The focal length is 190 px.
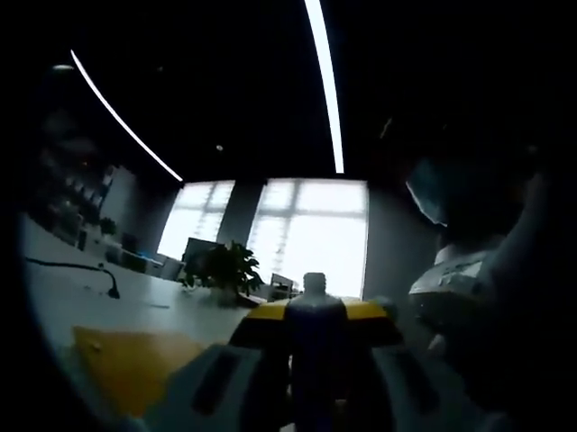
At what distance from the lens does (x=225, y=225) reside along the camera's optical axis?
10.435ft

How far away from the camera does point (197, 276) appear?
90.1cm

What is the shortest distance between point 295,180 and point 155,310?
124.27 inches

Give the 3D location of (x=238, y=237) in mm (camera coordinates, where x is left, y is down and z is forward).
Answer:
(1153, 262, 3030)

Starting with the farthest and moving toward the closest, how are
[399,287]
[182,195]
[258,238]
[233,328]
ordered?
[182,195]
[258,238]
[399,287]
[233,328]

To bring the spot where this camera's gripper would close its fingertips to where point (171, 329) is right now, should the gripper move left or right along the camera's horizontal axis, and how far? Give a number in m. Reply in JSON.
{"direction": "left", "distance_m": 0.296}

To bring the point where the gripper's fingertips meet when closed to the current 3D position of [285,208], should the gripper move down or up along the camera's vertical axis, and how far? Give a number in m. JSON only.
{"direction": "up", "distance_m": 0.270}

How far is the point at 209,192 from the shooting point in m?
3.614

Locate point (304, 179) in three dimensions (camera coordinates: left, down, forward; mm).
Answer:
(51, -748, 3318)

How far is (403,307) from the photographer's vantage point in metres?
2.089

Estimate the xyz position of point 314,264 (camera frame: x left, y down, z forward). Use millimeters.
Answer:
(-100, 605, 2646)

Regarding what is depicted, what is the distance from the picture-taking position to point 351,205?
2919 millimetres

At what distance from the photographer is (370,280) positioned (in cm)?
236.6

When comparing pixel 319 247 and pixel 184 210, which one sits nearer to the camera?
pixel 319 247

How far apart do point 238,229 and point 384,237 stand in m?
2.354

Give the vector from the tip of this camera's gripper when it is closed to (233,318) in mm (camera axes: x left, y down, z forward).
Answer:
(289, 335, 520)

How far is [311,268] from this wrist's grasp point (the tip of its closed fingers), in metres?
2.574

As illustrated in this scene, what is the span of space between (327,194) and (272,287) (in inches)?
81.00

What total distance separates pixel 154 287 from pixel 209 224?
9.548ft

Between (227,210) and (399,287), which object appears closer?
(399,287)

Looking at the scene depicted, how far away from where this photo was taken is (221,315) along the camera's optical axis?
0.618 metres

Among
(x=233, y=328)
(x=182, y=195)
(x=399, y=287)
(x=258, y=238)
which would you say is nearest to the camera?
(x=233, y=328)

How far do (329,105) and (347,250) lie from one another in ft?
6.222

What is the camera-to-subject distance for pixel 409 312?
80.01 inches

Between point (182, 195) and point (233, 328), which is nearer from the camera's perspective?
point (233, 328)

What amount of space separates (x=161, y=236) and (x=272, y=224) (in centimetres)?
289.7

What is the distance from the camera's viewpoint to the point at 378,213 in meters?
2.748
